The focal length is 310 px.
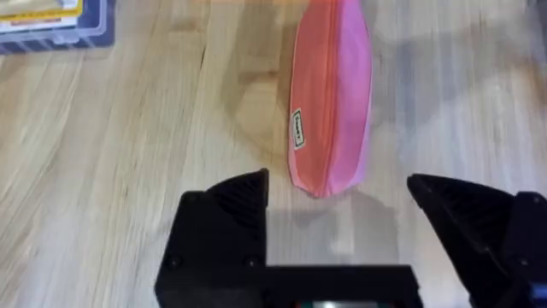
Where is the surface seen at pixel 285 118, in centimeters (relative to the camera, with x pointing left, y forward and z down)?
(-1.6, 35.0, -4.4)

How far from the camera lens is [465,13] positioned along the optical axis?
392 mm

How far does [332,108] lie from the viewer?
26.3 centimetres

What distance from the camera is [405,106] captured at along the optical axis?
35.7 centimetres

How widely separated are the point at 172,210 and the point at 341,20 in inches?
9.62

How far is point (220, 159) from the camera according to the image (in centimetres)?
33.7

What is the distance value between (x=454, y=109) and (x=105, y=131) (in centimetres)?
39.4

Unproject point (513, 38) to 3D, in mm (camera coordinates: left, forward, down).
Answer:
(-298, 383, -145)

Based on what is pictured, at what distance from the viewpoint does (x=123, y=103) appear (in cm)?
35.2

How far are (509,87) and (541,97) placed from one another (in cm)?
3.7

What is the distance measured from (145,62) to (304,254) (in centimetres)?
28.2

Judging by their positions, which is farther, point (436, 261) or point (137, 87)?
point (137, 87)

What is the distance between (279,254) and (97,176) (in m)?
0.208

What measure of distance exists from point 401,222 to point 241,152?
0.183m

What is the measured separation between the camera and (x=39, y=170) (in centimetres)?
33.1

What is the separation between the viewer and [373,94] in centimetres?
36.0

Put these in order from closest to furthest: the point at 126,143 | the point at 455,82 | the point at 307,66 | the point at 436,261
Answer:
the point at 307,66
the point at 436,261
the point at 126,143
the point at 455,82

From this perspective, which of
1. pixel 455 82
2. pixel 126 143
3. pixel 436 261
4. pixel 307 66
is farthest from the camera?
pixel 455 82

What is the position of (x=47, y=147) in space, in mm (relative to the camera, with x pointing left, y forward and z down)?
(242, 337, -10)

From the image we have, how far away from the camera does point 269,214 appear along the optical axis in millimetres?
323

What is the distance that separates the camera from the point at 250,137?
1.129 feet

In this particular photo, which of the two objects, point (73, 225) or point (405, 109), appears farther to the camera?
point (405, 109)

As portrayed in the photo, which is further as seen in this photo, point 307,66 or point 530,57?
point 530,57
